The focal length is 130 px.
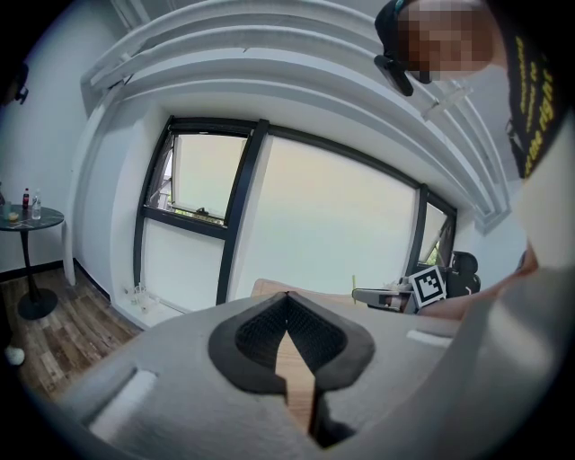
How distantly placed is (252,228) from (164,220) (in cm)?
72.5

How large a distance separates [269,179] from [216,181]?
0.449 metres

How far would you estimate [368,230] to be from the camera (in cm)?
107.5

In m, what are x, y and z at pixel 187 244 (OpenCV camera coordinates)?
(-0.797, 0.130, 0.932)

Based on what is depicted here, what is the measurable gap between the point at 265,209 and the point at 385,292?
89.6 cm

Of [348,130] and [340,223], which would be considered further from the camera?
[340,223]

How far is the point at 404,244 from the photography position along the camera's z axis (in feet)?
3.679

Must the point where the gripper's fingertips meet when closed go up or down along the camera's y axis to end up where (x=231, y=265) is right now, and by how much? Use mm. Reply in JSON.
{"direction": "down", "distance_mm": 204}

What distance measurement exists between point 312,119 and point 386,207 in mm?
975

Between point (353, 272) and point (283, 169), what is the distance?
103.5 cm

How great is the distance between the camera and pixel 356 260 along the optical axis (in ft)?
3.530

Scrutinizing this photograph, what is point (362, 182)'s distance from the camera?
105.4cm

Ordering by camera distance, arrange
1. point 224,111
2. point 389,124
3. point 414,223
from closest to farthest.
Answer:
point 389,124 < point 224,111 < point 414,223

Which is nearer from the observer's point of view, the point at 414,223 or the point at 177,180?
the point at 177,180

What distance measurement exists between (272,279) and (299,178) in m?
0.818

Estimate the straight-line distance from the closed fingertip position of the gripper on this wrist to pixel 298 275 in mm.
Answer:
985

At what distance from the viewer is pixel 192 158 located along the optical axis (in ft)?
3.190

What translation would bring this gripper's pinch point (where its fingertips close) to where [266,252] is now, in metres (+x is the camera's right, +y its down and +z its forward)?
(-0.171, 0.125, 0.902)

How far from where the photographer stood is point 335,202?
1039mm

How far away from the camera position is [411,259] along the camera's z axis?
1.066m

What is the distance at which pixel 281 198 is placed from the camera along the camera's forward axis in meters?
1.005

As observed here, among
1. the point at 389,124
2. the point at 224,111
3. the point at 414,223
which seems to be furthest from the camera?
the point at 414,223

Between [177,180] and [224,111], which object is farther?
[177,180]

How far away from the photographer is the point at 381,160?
995mm

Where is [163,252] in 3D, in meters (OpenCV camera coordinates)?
(-1.055, 0.209, 0.913)

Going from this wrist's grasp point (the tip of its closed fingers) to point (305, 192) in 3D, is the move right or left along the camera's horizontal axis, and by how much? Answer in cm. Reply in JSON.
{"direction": "right", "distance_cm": 12.2}

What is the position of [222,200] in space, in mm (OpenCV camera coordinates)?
(-523, -221, 1014)
